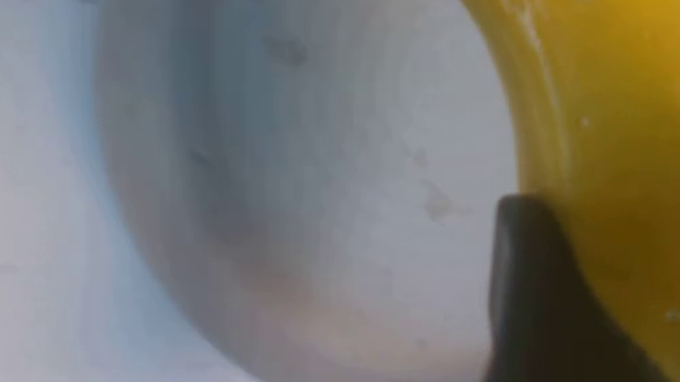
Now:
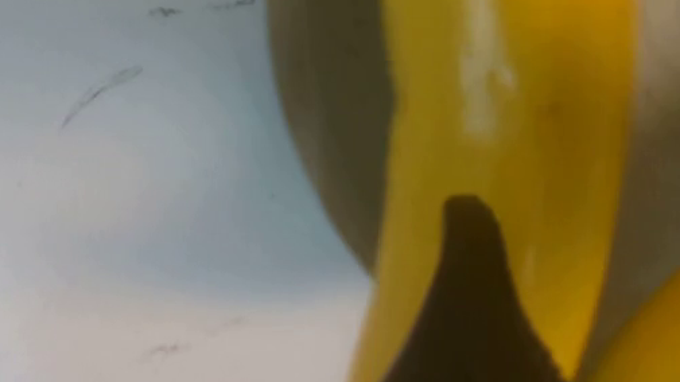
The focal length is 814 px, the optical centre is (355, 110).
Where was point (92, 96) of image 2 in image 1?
out of view
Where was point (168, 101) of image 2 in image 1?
[14, 65]
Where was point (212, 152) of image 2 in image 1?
[36, 116]
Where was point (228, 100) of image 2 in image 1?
[62, 75]
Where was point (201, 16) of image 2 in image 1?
[61, 5]
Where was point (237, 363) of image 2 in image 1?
[0, 315]
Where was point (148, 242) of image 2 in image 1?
out of view
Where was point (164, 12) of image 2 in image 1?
out of view
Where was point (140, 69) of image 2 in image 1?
[0, 34]
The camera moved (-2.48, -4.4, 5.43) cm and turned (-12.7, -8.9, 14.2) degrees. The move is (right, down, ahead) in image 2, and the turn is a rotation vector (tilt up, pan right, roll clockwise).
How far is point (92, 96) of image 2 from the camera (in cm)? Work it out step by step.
Match in image 1: out of view, so can't triangulate
Depth ≈ 19.2 cm
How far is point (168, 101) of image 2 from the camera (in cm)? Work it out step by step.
Match in image 1: (14, 65)
Lens distortion: small
Without the rotation = (14, 65) rotated by (12.7, 8.9, -14.2) degrees = (125, -43)
Disparity in y = -43 - 101 = -144 px
Pixels from centre = -43 - 110 = -153 px
Depth = (focal length · move down - pixels from centre · move ahead) / disparity = (814 · (-4.4) - (-153) · 5.43) / (-144) = (-3581.6 - (-830.79)) / (-144) = -2750.81 / (-144) = 19.1 cm
